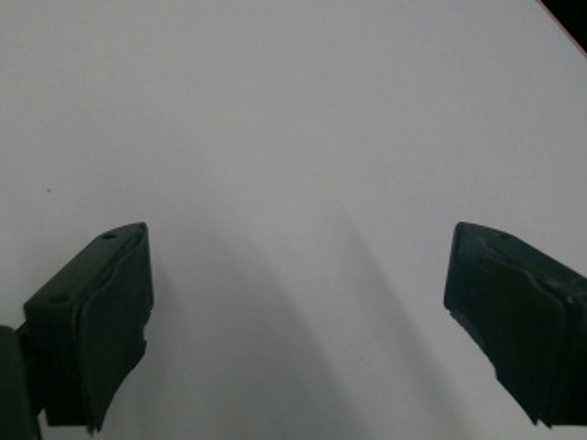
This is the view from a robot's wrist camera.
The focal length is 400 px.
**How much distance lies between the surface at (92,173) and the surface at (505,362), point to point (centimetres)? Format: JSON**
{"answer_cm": 11.5}

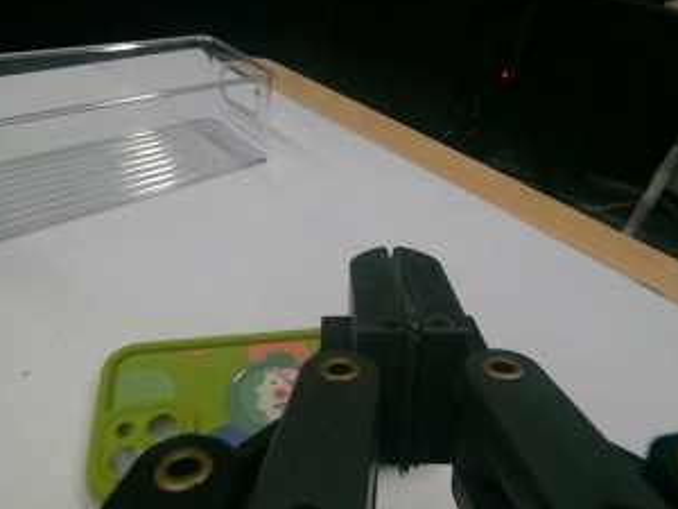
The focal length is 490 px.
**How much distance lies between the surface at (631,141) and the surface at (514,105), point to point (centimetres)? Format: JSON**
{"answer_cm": 57.0}

